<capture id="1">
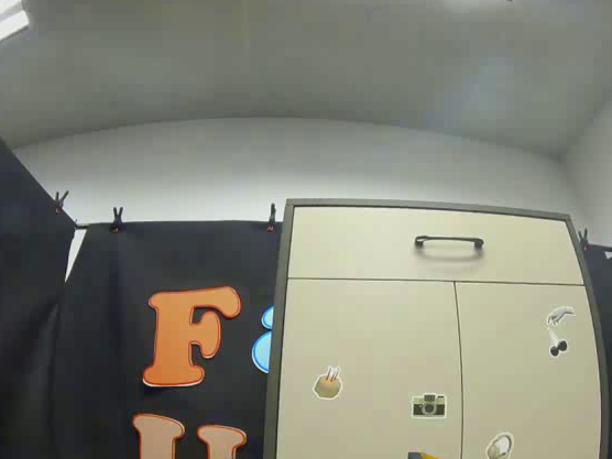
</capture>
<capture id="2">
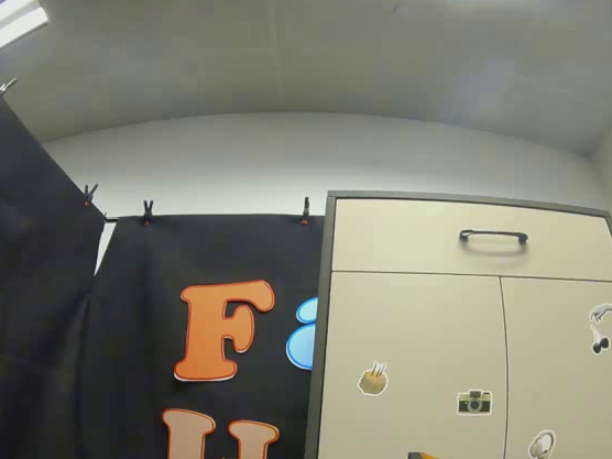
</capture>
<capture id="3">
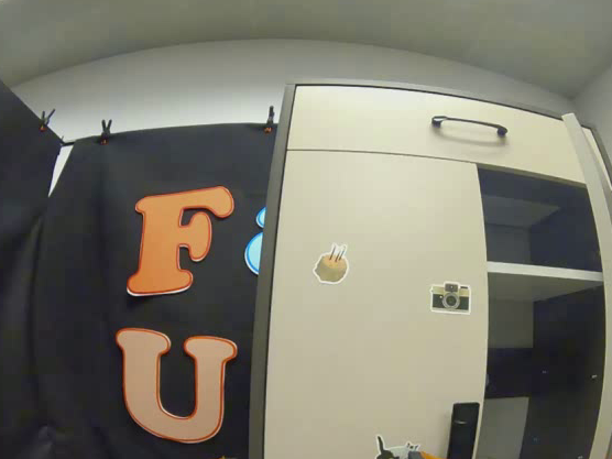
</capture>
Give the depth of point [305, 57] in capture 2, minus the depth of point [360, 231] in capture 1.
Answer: 162.9 cm
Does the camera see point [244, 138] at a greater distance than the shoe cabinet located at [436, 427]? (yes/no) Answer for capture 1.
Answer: yes
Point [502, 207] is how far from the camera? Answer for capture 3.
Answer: 58.7 cm
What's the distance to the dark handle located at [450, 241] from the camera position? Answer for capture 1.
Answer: 55.8 cm
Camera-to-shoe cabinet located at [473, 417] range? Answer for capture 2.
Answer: 35.4 cm
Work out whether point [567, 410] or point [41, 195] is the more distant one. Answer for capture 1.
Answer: point [41, 195]
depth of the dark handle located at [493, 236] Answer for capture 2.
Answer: 52.2 cm
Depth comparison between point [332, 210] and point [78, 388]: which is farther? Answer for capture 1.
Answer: point [78, 388]
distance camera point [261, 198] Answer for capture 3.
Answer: 91.3 cm
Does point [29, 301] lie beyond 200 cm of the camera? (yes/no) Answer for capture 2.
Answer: no
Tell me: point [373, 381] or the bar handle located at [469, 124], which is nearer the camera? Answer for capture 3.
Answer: point [373, 381]
